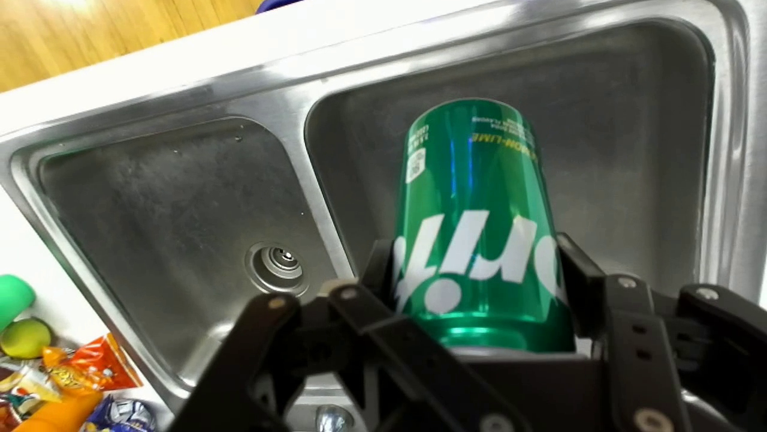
**Question:** open gripper how much for the green can in cm?
**Answer:** 4.9

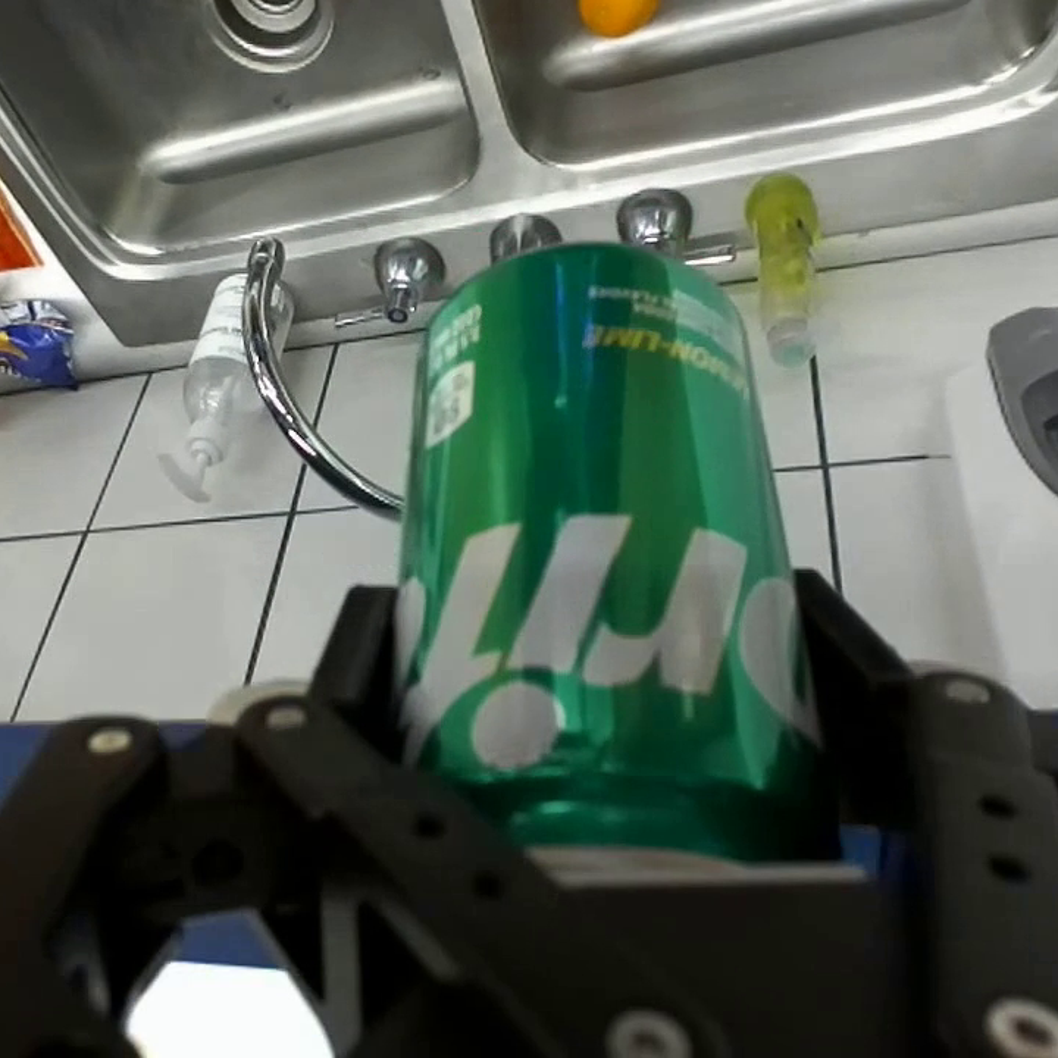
**Question:** open gripper how much for the can in cm?
**Answer:** 5.2

